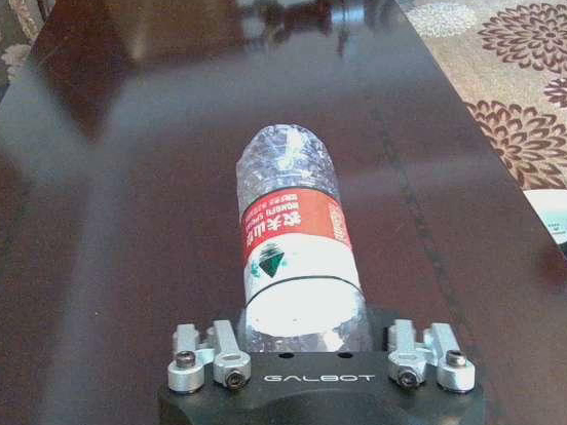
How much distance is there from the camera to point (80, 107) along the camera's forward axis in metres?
0.416

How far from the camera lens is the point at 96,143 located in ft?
1.228

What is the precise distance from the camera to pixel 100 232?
0.304 m

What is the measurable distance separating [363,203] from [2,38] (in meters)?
1.209

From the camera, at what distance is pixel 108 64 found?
0.464 m

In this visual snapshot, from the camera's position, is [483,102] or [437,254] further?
[483,102]

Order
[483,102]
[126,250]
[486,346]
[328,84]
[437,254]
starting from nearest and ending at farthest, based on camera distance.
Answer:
[486,346] < [437,254] < [126,250] < [328,84] < [483,102]

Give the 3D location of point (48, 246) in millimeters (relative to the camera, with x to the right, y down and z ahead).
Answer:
(-176, 26, 302)

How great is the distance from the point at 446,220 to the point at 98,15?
0.532 meters

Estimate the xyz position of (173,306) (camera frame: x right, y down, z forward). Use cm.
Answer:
(-7.1, 6.1, 25.9)

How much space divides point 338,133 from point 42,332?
10.34 inches

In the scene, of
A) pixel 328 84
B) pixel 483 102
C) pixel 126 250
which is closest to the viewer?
pixel 126 250

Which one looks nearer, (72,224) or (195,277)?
(195,277)

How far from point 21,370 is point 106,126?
0.230m

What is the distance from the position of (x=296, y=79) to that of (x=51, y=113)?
0.252m

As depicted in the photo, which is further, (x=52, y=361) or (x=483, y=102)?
(x=483, y=102)

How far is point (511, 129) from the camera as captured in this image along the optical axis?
133.0 centimetres

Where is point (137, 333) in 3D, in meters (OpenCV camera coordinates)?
(-0.091, 0.075, 0.250)

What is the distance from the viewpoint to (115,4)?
56.8cm

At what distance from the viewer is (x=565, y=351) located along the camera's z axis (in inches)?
8.25

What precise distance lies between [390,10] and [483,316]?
0.371m

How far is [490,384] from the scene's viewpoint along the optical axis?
8.13 inches

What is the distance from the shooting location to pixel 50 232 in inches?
12.23
